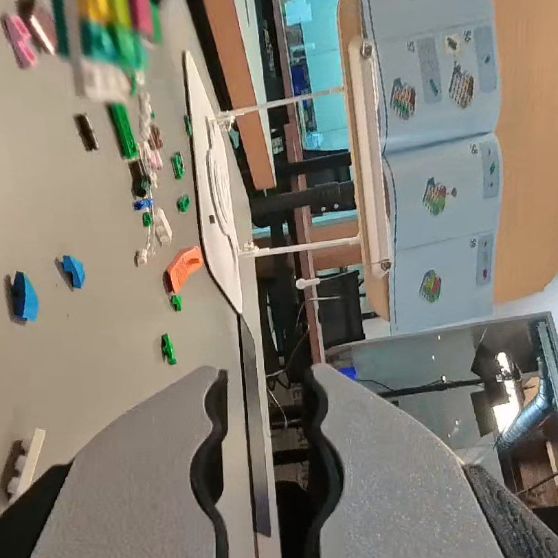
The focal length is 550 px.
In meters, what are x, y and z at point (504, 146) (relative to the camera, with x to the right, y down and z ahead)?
(0.229, -0.123, 0.615)

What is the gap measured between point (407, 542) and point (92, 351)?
0.194 m

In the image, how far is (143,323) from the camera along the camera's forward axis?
1.028 ft

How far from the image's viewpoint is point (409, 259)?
1.977 ft

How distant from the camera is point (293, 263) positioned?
234.8 cm

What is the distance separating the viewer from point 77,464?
0.284 ft

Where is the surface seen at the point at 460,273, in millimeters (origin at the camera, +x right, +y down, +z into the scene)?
(197, 4, 624)

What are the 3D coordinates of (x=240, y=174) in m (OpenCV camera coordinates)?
(-0.057, -0.135, 0.855)

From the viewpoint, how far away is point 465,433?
4.095m

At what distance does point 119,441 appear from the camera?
93 millimetres

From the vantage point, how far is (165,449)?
9.1cm

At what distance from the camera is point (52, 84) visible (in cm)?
26.2

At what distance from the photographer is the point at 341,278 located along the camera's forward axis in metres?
3.398
